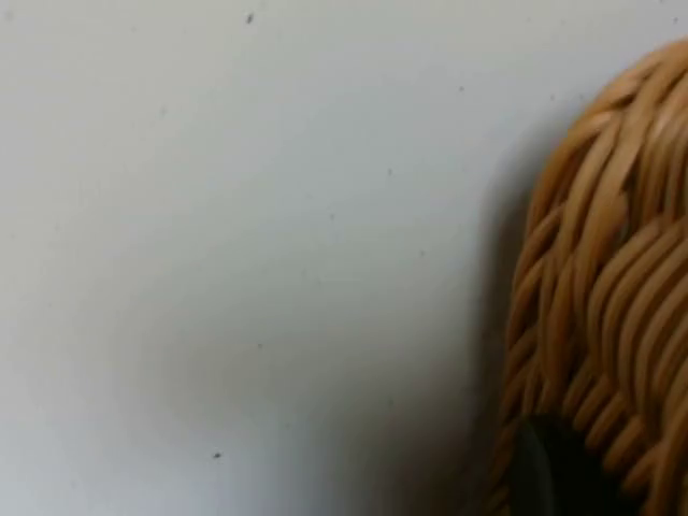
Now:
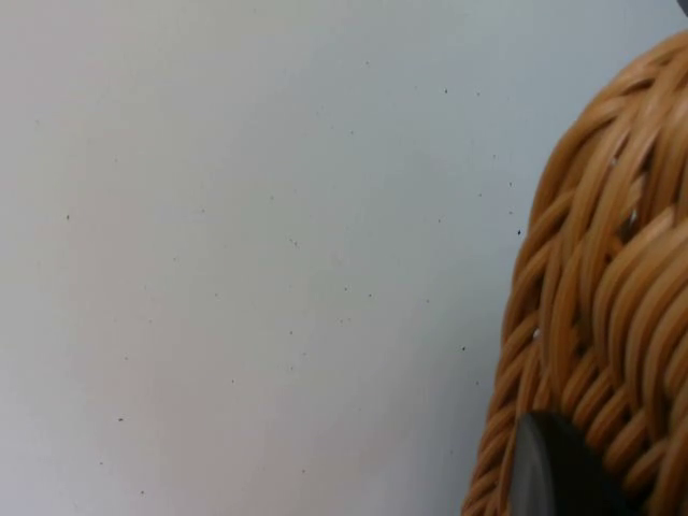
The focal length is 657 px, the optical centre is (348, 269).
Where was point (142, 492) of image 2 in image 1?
out of view
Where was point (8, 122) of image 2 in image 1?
out of view
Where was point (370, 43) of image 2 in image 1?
out of view
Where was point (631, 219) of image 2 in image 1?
moved
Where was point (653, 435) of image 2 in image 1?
on the gripper
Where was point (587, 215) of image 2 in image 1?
moved
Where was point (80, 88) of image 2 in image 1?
out of view
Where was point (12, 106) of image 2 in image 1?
out of view
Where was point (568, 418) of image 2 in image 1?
on the gripper
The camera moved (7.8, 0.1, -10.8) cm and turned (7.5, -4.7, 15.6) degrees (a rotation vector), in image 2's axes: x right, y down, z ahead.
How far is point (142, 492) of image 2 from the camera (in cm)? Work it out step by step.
In image 1: out of view, so can't triangulate
Estimated depth ≈ 23.6 cm
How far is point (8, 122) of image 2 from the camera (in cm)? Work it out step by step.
In image 1: out of view, so can't triangulate
Estimated depth ≈ 20.4 cm
